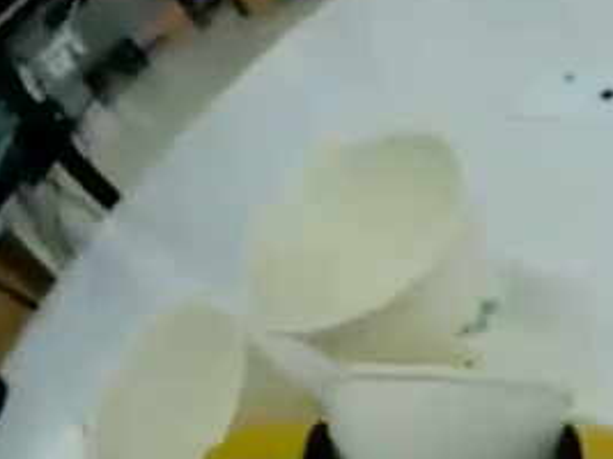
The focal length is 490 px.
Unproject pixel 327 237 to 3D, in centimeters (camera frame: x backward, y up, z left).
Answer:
(-15.0, -0.2, -0.6)

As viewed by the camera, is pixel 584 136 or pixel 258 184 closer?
pixel 584 136

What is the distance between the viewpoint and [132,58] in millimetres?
5410

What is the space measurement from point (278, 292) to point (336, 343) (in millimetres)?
24

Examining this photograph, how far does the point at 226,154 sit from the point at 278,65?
0.596ft

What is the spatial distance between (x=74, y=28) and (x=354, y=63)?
233.36 inches

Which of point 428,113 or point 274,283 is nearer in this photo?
point 274,283

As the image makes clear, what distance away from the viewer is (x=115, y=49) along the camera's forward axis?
5309 mm

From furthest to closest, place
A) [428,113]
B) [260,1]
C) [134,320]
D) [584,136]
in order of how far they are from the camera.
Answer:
1. [260,1]
2. [134,320]
3. [428,113]
4. [584,136]

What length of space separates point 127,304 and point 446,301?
33.0cm

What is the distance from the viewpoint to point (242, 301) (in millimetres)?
291

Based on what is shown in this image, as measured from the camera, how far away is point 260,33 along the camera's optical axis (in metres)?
4.420

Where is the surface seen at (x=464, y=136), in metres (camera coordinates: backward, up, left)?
(-0.271, 0.055, -0.092)

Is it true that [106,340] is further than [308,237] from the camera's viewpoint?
Yes

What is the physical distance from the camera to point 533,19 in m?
0.323

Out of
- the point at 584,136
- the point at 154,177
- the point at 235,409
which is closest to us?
the point at 235,409

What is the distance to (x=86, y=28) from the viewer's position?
5123mm

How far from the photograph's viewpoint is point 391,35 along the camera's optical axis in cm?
45.1

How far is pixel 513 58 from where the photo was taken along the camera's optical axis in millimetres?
300

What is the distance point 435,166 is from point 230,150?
36.3cm

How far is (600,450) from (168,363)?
0.123 m

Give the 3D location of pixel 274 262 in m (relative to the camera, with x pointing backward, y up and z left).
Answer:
(-0.146, -0.010, 0.010)

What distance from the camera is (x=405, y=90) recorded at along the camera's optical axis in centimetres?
35.4
